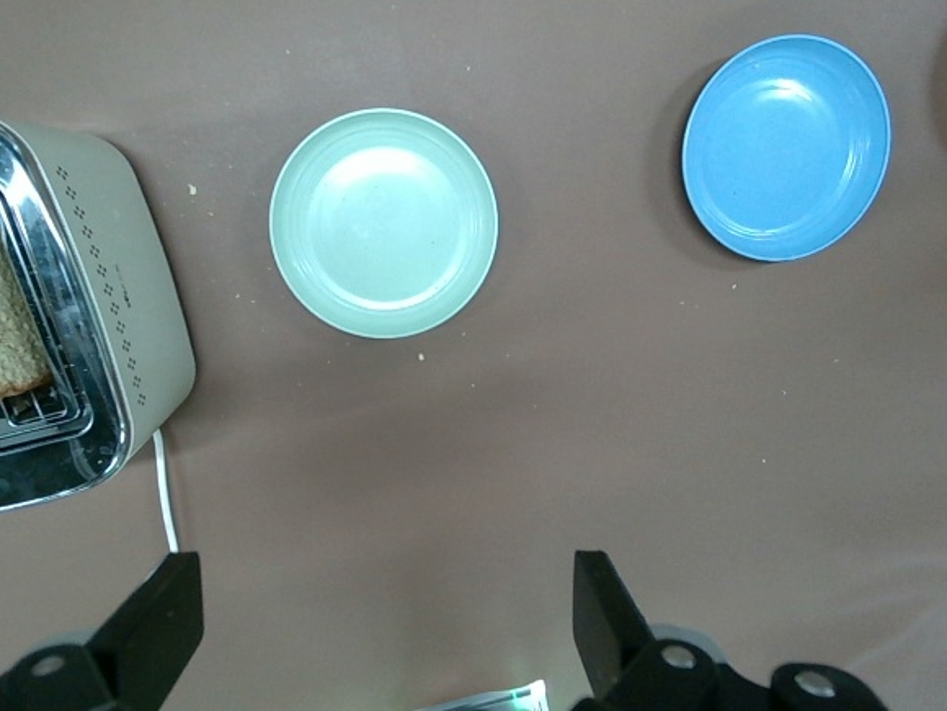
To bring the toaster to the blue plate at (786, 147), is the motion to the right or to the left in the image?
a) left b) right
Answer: b) right
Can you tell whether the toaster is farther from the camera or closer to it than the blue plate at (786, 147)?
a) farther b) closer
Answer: b) closer
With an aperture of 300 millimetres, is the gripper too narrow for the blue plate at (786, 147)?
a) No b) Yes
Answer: a) No
